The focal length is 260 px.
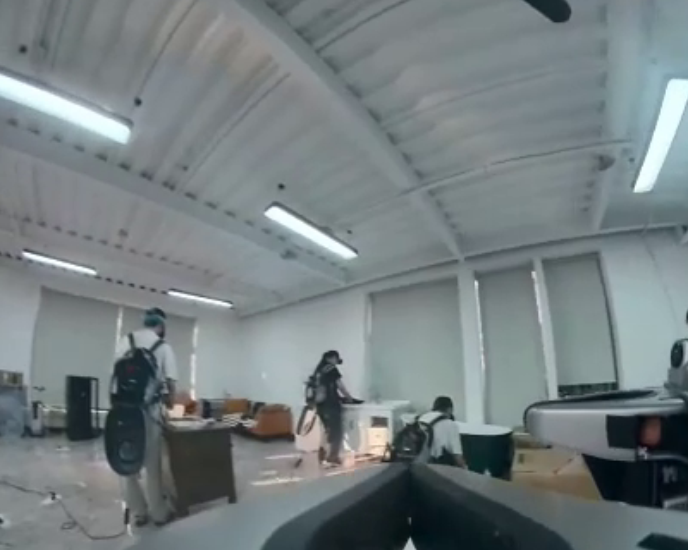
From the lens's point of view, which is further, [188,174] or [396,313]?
[396,313]

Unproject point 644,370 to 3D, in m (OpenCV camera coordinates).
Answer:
(3.234, 0.860, 1.520)

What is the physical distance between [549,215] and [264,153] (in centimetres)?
311.8

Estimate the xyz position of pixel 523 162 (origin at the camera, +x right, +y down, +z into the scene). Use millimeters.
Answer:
(1349, -977, 1746)

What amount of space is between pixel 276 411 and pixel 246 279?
8.511 ft

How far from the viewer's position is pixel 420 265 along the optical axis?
373.8 centimetres

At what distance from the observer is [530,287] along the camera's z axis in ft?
9.271

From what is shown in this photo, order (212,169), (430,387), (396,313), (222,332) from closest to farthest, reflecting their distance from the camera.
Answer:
(212,169)
(430,387)
(396,313)
(222,332)

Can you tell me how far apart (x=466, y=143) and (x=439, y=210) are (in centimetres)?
92.9

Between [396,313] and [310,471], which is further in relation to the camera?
[396,313]

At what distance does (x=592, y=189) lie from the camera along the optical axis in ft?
6.522

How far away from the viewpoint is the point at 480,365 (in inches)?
112.30

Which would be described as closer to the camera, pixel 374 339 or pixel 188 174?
pixel 188 174

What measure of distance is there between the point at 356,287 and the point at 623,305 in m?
3.997

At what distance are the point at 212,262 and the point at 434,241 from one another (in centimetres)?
346.9

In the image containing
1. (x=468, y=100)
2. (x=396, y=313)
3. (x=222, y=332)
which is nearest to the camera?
(x=468, y=100)

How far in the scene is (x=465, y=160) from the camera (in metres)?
2.146

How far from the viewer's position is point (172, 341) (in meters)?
5.263

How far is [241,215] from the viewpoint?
3159mm

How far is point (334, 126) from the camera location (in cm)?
200.4

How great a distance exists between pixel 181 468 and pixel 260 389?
4369 millimetres

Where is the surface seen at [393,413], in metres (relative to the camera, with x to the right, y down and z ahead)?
(0.570, 1.743, 2.929)

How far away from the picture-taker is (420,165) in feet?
7.550
